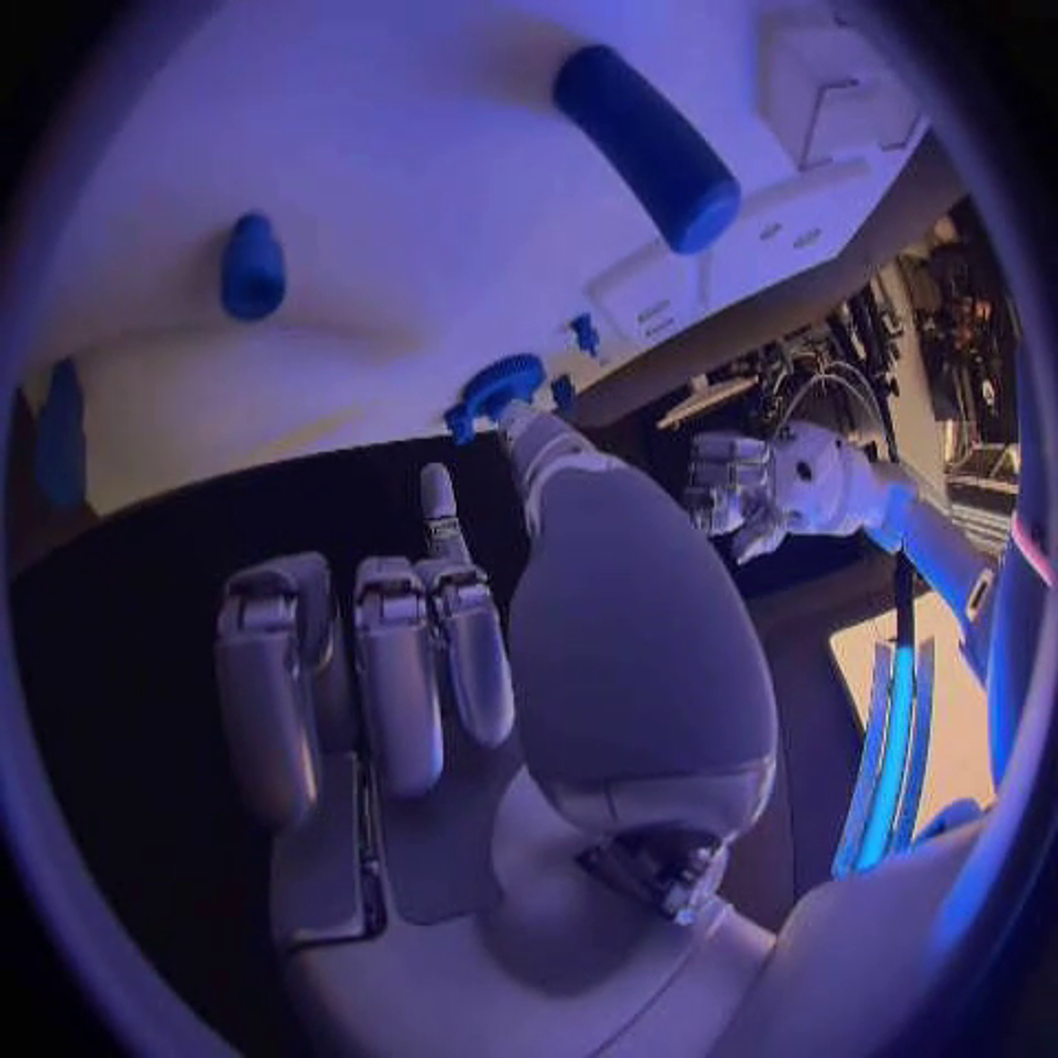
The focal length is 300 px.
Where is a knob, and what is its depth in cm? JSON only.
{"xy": [494, 397], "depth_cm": 18.8}
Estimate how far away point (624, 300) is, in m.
0.140
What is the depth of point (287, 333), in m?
0.068
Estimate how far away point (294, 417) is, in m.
0.114
